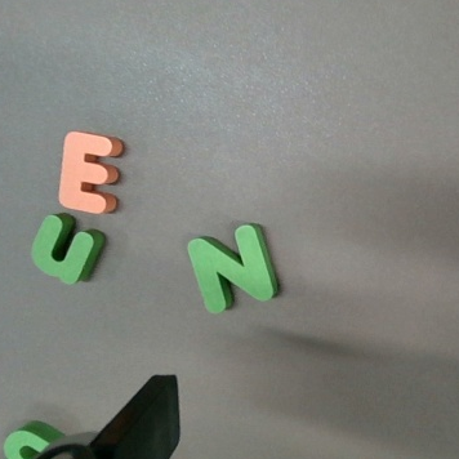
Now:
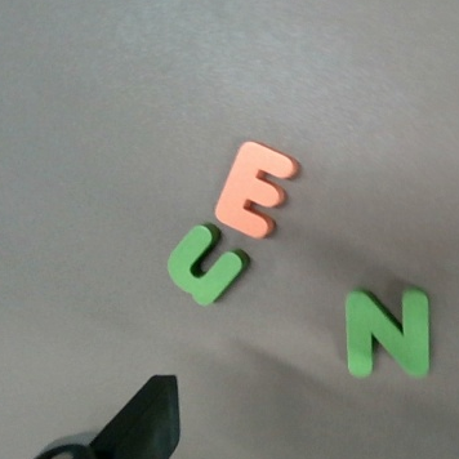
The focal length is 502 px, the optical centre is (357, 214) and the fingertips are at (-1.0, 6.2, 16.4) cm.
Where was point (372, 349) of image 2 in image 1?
[221, 286]
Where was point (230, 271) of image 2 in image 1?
[85, 249]
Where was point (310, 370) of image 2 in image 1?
[179, 320]
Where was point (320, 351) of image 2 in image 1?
[184, 301]
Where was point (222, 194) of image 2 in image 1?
[60, 182]
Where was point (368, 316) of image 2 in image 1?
[210, 257]
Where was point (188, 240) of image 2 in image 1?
[44, 230]
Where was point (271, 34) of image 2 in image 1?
[69, 36]
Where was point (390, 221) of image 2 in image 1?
[212, 172]
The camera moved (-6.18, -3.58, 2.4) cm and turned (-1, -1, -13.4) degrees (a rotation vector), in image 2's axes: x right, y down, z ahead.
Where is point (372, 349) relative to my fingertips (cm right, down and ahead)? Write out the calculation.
Match in image 1: (221, 286)
Lens distortion: small
Without the rotation = (221, 286) rotated by (1, 1, 13.4) degrees = (219, 245)
Disparity in x = 219 − 372 = -153 px
Pixels from centre = 219 − 357 = -138 px
Depth = (focal length × move right − pixels from centre × move ahead) ÷ disparity = (502 × (-6.18) − (-138) × 2.4) ÷ (-153) = (-3102.36 − (-331.2)) ÷ (-153) = -2771.16 ÷ (-153) = 18.1 cm
Right of the camera = (x − centre x) × depth ÷ focal length = (372 − 357) × 18.1 ÷ 502 = 0.5 cm
Down from the camera = (y − centre y) × depth ÷ focal length = (349 − 214) × 18.1 ÷ 502 = 4.9 cm
From the fingertips = (right, down, depth) − fingertips = (0.5, 4.9, 18.1) − (-1.0, 6.2, 16.4) = (1.5, -1.3, 1.7) cm
Between the fingers? no
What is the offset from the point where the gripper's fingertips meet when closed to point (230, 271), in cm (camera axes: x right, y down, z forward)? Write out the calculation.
Match in image 1: (85, 249)
Lens distortion: small
Without the rotation = (85, 249) rotated by (1, 1, 13.4) degrees = (96, 178)
Disparity in x = 96 − 230 = -134 px
Pixels from centre = 96 − 357 = -261 px
Depth = (focal length × move right − pixels from centre × move ahead) ÷ disparity = (502 × (-6.18) − (-261) × 2.4) ÷ (-134) = (-3102.36 − (-626.4)) ÷ (-134) = -2475.96 ÷ (-134) = 18.5 cm
Right of the camera = (x − centre x) × depth ÷ focal length = (230 − 357) × 18.5 ÷ 502 = -4.7 cm
Down from the camera = (y − centre y) × depth ÷ focal length = (271 − 214) × 18.5 ÷ 502 = 2.1 cm
From the fingertips = (right, down, depth) − fingertips = (-4.7, 2.1, 18.5) − (-1.0, 6.2, 16.4) = (-3.7, -4.1, 2.1) cm
Between the fingers? no
